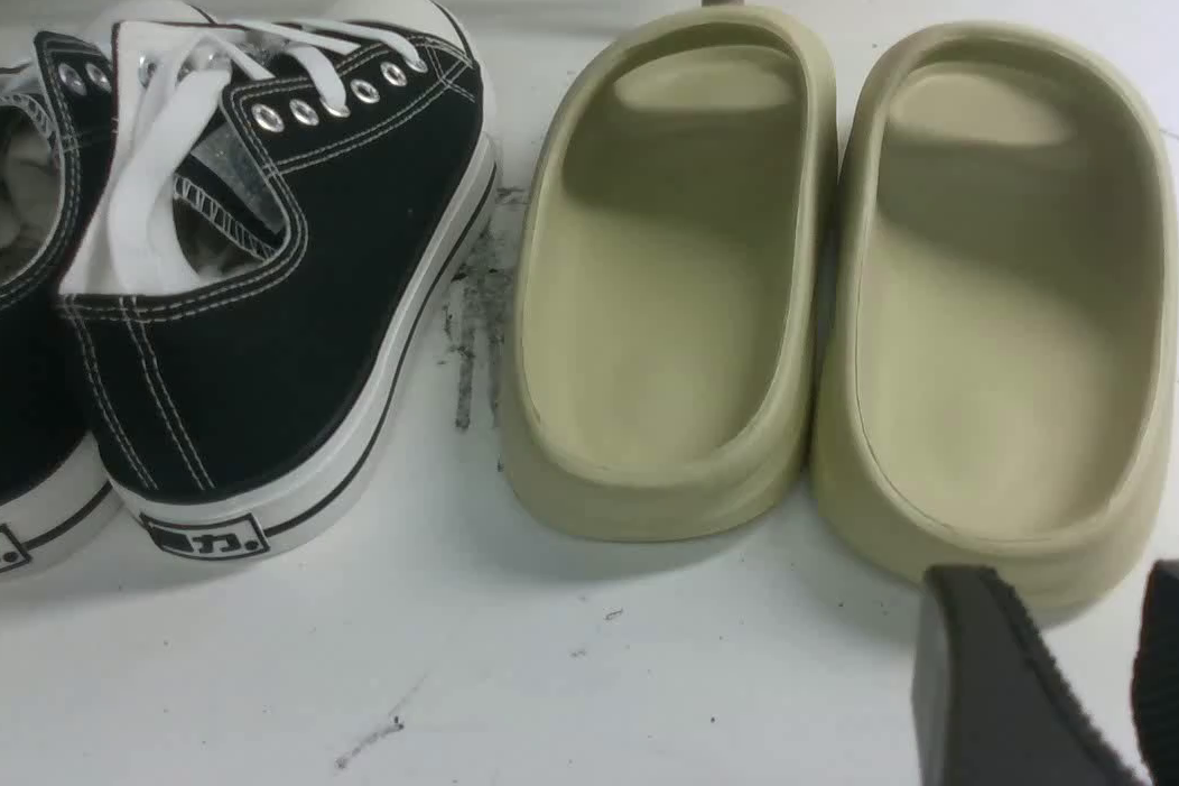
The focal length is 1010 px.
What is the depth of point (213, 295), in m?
0.239
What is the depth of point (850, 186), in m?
0.325
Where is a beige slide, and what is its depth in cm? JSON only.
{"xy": [996, 316], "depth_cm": 30.5}
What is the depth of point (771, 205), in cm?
33.0
